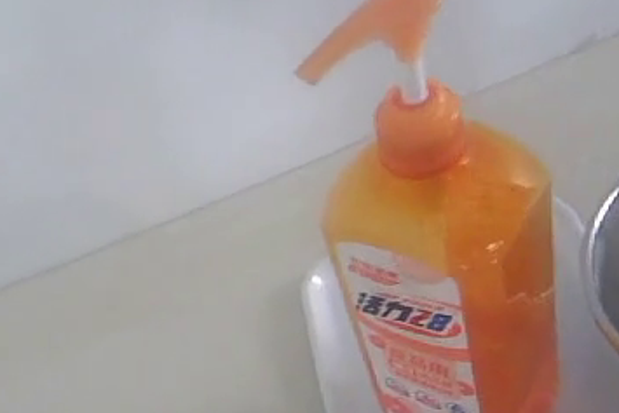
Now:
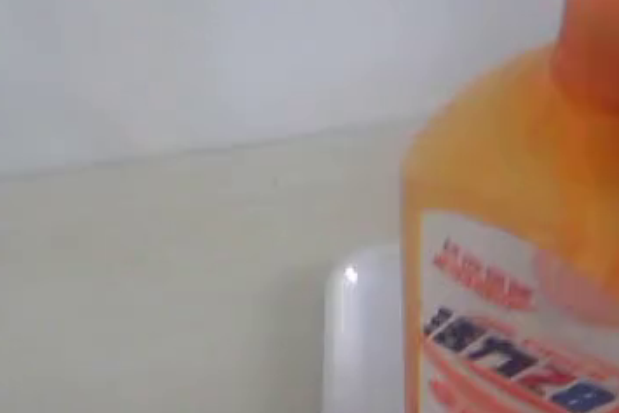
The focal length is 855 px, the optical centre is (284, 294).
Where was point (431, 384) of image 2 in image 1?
[370, 337]
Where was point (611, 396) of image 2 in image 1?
[450, 317]
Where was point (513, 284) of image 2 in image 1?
[388, 272]
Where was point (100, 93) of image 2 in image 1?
[107, 196]
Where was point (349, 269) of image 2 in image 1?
[314, 277]
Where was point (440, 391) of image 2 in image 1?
[375, 340]
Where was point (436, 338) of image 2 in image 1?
[363, 310]
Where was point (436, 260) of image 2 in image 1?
[350, 267]
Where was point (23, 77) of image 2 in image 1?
[51, 200]
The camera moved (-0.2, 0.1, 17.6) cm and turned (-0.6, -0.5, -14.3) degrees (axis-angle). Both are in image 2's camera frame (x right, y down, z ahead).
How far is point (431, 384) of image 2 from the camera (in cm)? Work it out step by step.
Match in image 1: (370, 337)
Lens distortion: small
Without the rotation = (370, 337) rotated by (0.6, 0.5, 14.3) degrees = (365, 349)
Disparity in x = 365 - 431 = -66 px
Pixels from centre = 365 - 284 = 81 px
Depth = (focal length * move right - pixels from centre * move ahead) / disparity = (855 * (-0.2) - 81 * 17.6) / (-66) = (-171 - 1425.6) / (-66) = -1596.6 / (-66) = 24.2 cm
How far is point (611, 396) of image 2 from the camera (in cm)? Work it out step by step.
Match in image 1: (450, 317)
Lens distortion: small
Without the rotation = (450, 317) rotated by (0.6, 0.5, 14.3) degrees = (448, 349)
Disparity in x = 448 - 611 = -163 px
Pixels from centre = 448 - 284 = 164 px
Depth = (focal length * move right - pixels from centre * move ahead) / disparity = (855 * (-0.2) - 164 * 17.6) / (-163) = (-171 - 2886.4) / (-163) = -3057.4 / (-163) = 18.8 cm
